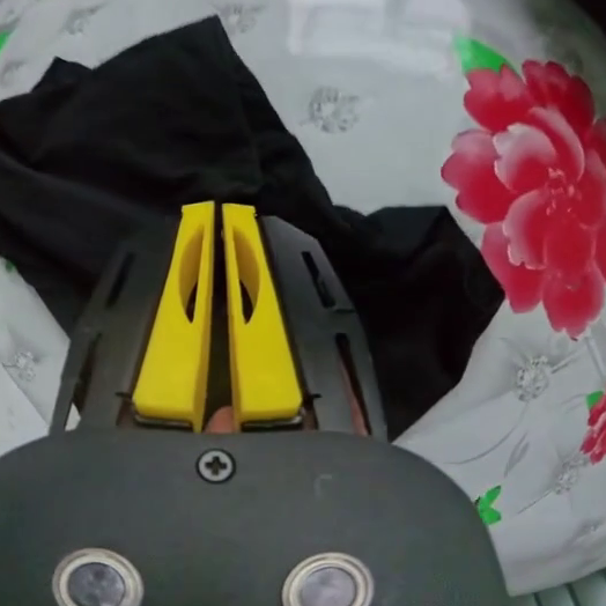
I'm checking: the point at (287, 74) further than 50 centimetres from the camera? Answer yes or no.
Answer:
No
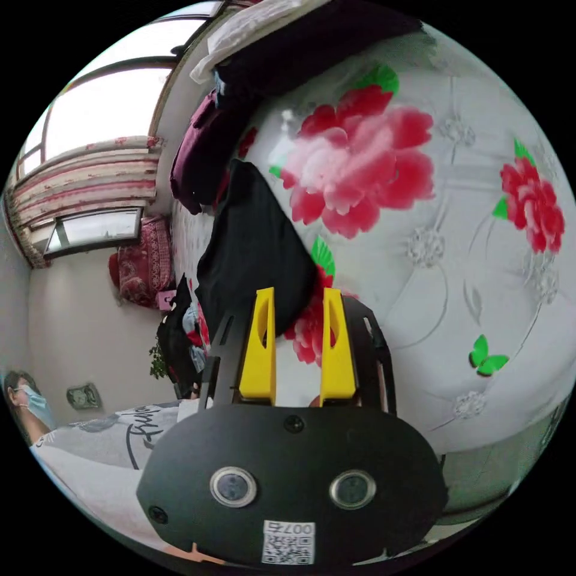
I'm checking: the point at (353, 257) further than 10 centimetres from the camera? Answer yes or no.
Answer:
Yes
